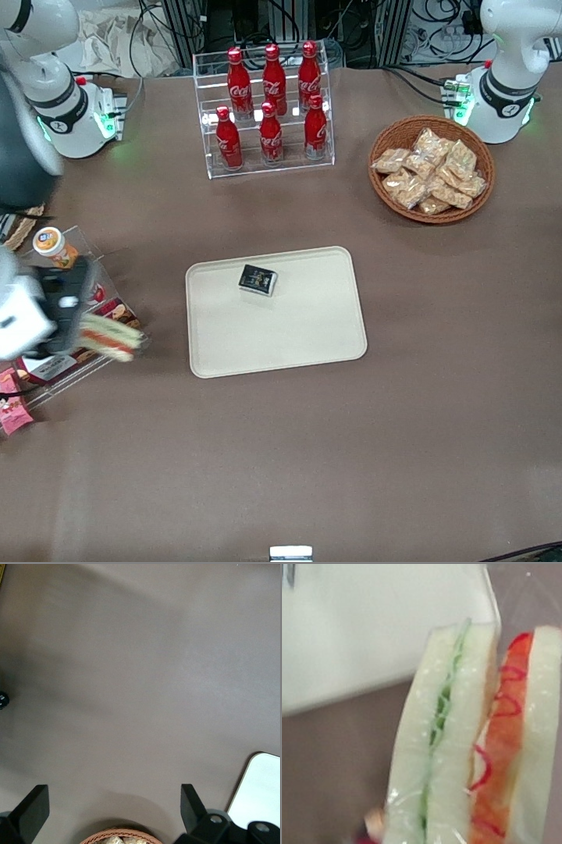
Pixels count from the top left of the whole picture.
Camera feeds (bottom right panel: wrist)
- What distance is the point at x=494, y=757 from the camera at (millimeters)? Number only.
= 139
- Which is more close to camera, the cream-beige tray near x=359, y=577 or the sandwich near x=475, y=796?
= sandwich
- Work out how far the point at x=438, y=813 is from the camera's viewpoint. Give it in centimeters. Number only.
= 13.3
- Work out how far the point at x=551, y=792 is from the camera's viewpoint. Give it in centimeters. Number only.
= 45.9
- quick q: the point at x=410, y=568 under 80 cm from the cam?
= Yes.
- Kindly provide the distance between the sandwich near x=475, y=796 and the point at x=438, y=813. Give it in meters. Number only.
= 0.012
